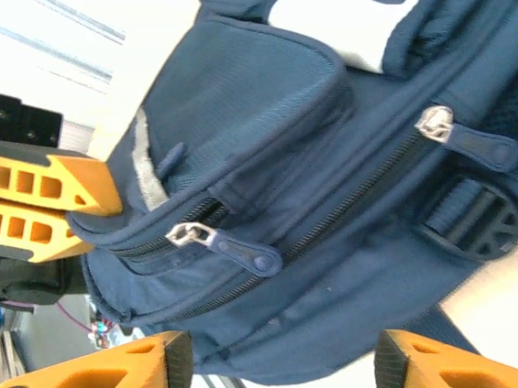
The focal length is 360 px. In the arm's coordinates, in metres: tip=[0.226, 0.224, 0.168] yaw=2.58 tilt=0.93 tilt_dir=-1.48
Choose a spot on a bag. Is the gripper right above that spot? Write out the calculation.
Bag: pixel (316, 180)
Going straight down, the gripper lands at: (454, 320)
Error right in the picture ~ -0.022 m
Error up in the picture ~ 0.064 m
Picture right, in the arm's axes = (cos(yaw), sin(yaw)) = (cos(2.58), sin(2.58)) = (-0.846, 0.533)
Picture up, in the arm's axes = (-sin(yaw), cos(yaw)) = (-0.533, -0.846)
Move = error right * picture right + error up * picture up = -0.022 * (-0.846, 0.533) + 0.064 * (-0.533, -0.846) = (-0.016, -0.066) m
Goal = tip + move = (0.226, 0.224) + (-0.016, -0.066) = (0.210, 0.158) m
Length of the move = sqrt((-0.016)**2 + (-0.066)**2) = 0.068 m
Lined up (within 0.02 m)? 0.068 >= 0.02, so no
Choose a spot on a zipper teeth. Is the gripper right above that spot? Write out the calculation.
Zipper teeth: pixel (323, 229)
Going straight down, the gripper lands at: (454, 320)
Error right in the picture ~ -0.025 m
Error up in the picture ~ 0.043 m
Picture right, in the arm's axes = (cos(yaw), sin(yaw)) = (cos(2.58), sin(2.58)) = (-0.846, 0.533)
Picture up, in the arm's axes = (-sin(yaw), cos(yaw)) = (-0.533, -0.846)
Move = error right * picture right + error up * picture up = -0.025 * (-0.846, 0.533) + 0.043 * (-0.533, -0.846) = (-0.002, -0.050) m
Goal = tip + move = (0.226, 0.224) + (-0.002, -0.050) = (0.224, 0.174) m
Length of the move = sqrt((-0.002)**2 + (-0.050)**2) = 0.050 m
Lined up (within 0.02 m)? 0.050 >= 0.02, so no
